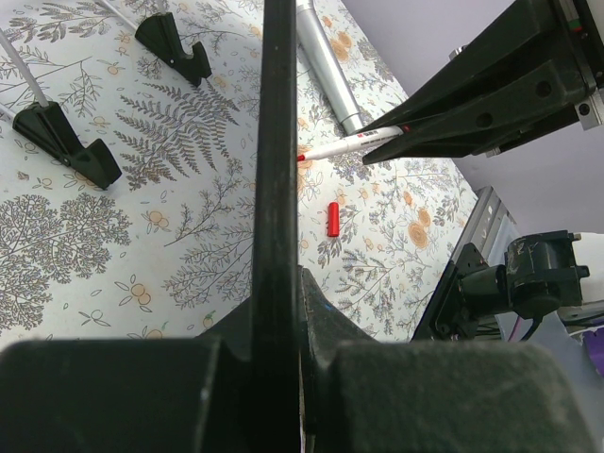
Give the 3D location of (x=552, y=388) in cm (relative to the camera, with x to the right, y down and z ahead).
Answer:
(2.2, 1.4, 3.2)

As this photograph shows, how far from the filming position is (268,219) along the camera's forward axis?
0.217 feet

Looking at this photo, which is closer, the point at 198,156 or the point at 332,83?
the point at 198,156

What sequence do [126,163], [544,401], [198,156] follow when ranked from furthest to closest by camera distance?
1. [198,156]
2. [126,163]
3. [544,401]

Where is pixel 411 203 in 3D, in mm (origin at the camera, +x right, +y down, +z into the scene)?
(168, -38, 530)

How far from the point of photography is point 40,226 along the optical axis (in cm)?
24.5

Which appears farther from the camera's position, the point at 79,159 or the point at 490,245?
the point at 490,245

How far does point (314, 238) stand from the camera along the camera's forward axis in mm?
390

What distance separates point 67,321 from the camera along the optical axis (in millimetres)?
235

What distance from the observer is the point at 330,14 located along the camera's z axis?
58.8 cm

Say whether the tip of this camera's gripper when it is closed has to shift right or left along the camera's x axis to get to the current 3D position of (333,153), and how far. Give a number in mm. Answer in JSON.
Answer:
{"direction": "right", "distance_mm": 25}

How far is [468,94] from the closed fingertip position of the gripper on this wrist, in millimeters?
156

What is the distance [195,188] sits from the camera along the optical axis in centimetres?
32.7

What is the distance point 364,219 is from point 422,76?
37.9 centimetres

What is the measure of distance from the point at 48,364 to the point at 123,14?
1.313 ft

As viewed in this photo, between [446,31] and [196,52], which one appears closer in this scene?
[196,52]

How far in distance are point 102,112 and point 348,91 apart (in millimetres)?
300

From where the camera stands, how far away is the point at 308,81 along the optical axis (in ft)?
1.59

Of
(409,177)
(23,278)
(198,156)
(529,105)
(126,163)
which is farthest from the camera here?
(409,177)

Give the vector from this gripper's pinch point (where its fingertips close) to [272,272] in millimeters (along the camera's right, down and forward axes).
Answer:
(-2, -11, -86)

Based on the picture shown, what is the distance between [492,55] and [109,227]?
268 millimetres

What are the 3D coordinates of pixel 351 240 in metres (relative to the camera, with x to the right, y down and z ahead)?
(0.065, 0.012, 0.424)

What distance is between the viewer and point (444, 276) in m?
0.51

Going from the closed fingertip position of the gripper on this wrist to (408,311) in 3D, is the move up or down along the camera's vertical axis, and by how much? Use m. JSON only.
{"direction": "down", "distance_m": 0.079}

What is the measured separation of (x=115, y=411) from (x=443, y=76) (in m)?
0.23

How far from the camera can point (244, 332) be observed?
0.08 metres

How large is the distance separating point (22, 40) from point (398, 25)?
1.906ft
